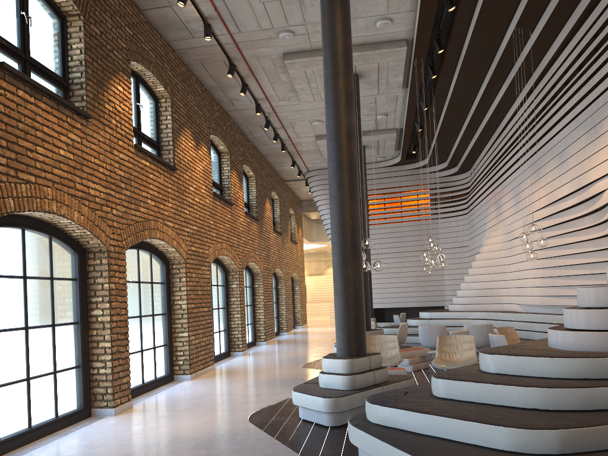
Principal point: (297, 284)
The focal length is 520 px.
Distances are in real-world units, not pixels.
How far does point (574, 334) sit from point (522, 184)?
711 centimetres

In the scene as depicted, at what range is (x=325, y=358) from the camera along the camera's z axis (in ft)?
20.8

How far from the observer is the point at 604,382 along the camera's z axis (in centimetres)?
387

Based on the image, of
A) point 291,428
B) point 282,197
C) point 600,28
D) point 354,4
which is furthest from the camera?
point 282,197

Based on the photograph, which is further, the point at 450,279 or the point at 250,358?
the point at 450,279

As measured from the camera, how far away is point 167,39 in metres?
9.32

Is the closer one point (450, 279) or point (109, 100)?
point (109, 100)

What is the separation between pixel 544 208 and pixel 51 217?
26.5ft

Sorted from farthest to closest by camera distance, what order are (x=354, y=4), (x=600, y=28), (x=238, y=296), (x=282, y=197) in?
(x=282, y=197) > (x=238, y=296) > (x=354, y=4) > (x=600, y=28)

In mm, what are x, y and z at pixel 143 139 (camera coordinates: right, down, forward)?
(-2607, -2453, 8833)

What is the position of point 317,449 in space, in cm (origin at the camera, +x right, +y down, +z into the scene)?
(19, 158, 504)

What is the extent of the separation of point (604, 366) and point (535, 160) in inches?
270

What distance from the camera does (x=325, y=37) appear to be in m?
6.46

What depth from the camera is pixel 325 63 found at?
6472 millimetres

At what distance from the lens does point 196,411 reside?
7.00m

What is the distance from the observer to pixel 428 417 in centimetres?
394

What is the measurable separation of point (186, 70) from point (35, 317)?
21.0 ft

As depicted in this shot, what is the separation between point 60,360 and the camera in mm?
6453

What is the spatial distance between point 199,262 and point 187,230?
2.82ft

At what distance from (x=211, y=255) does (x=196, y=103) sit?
3176mm

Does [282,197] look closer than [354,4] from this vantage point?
No

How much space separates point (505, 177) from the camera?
1204 cm

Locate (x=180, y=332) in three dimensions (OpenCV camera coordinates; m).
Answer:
(-2.19, 0.89, 9.80)
